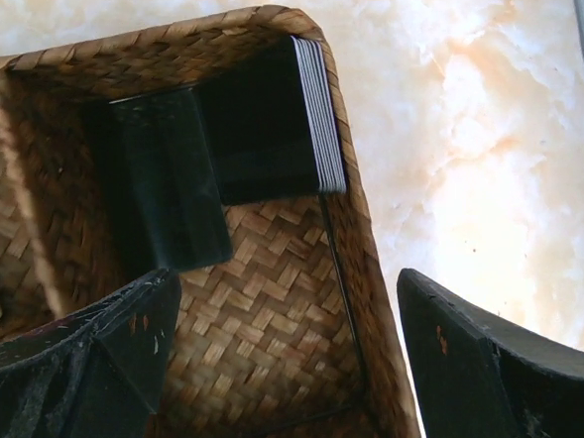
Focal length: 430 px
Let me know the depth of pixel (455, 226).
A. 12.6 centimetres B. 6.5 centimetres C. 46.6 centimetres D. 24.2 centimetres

D

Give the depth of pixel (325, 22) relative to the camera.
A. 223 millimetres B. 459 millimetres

A

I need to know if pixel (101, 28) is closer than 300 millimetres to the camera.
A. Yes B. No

A

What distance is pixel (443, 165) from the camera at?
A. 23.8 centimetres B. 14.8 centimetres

A

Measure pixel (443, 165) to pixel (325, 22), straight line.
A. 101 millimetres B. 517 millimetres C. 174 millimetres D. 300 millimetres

A

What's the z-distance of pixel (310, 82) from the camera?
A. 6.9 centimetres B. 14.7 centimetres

B

